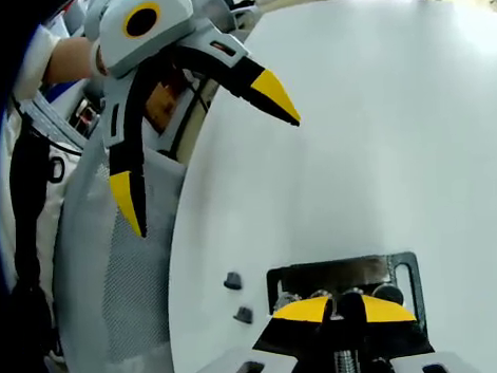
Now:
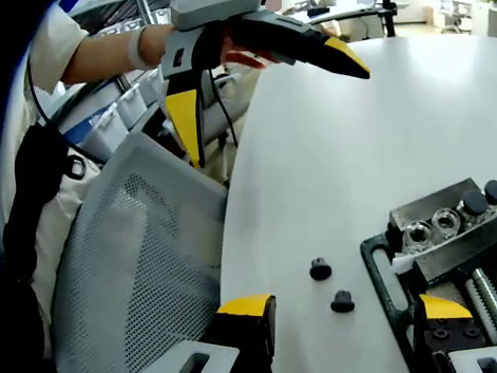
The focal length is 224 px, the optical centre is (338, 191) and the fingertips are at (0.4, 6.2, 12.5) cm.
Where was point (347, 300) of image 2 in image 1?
[246, 317]
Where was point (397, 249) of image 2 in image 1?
[300, 291]
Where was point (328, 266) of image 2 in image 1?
[237, 285]
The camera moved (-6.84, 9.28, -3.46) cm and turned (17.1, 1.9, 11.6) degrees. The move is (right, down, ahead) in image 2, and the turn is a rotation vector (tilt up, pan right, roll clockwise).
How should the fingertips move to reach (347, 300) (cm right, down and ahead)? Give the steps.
Same point in image 1: (246, 317)
Lens distortion: too large to triangulate
Depth by eye: about 15.6 cm
Right of the camera: about 0.6 cm
Down from the camera: about 8.3 cm
From the fingertips = (right, down, depth) - fingertips = (0.6, 8.3, 15.6) - (0.4, 6.2, 12.5) = (0.2, 2.1, 3.1) cm
Is that point where the fingertips would close? no
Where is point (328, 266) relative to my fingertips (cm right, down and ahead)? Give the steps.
Same point in image 1: (237, 285)
Lens distortion: too large to triangulate
Depth by eye: about 17.8 cm
Right of the camera: about -0.8 cm
Down from the camera: about 6.2 cm
From the fingertips = (right, down, depth) - fingertips = (-0.8, 6.2, 17.8) - (0.4, 6.2, 12.5) = (-1.2, 0.0, 5.3) cm
Is that point where the fingertips would close? no
